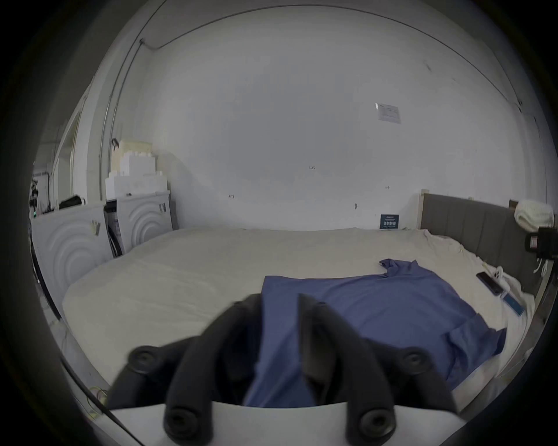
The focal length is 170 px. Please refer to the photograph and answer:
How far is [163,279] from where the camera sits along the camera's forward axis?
1.653ft

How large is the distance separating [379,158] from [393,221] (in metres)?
0.510

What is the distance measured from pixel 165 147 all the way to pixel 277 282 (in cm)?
168.6

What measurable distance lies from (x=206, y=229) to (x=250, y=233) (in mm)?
383

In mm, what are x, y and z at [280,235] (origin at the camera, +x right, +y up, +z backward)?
(7, -76, -1067)

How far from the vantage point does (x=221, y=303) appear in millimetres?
417

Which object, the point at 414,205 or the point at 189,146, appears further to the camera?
the point at 189,146

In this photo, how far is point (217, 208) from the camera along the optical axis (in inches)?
52.71

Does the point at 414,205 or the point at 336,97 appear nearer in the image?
the point at 336,97

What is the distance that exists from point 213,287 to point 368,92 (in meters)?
1.653

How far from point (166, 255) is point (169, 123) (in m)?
1.403

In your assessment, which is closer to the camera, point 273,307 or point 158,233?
point 273,307

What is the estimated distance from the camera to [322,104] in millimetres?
1029

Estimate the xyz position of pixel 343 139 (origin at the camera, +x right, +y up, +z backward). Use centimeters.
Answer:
(47.4, 63.2, -107.3)

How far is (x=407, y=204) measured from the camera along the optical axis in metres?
1.087

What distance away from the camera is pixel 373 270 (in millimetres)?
555

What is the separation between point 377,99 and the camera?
933mm

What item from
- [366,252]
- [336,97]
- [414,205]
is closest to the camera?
[366,252]

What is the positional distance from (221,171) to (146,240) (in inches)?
32.37

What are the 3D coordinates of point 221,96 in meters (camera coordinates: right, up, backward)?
(-0.516, 1.125, -1.110)

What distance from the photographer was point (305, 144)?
112.4cm

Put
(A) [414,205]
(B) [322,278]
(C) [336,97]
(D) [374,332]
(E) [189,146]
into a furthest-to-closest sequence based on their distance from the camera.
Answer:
(E) [189,146] > (A) [414,205] > (C) [336,97] > (B) [322,278] > (D) [374,332]

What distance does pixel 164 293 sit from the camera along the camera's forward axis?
1.392 feet
